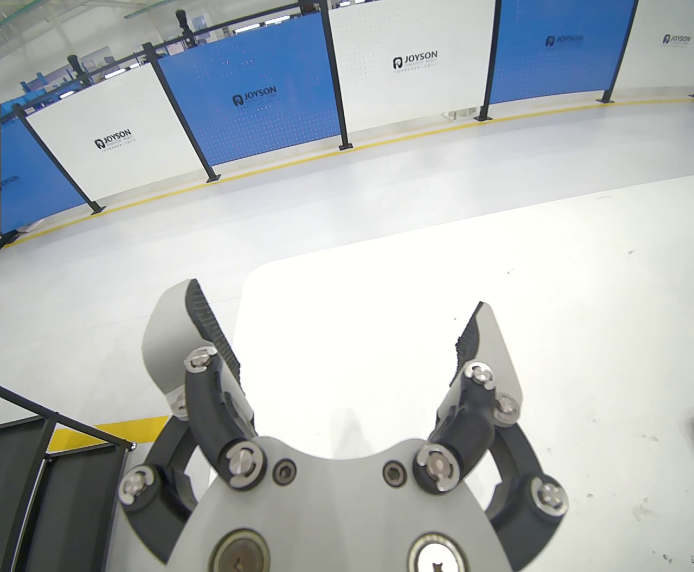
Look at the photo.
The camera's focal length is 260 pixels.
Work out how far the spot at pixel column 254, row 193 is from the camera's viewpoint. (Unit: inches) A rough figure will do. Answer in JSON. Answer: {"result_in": 83}
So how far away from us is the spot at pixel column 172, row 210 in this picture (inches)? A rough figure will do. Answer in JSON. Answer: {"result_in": 85}
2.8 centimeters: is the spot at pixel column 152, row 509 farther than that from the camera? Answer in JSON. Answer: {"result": true}
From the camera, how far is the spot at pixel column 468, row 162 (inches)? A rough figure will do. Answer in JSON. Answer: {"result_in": 75}
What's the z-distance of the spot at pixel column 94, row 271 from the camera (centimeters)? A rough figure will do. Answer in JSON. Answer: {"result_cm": 176}
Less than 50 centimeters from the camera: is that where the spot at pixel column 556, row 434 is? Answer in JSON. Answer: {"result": true}
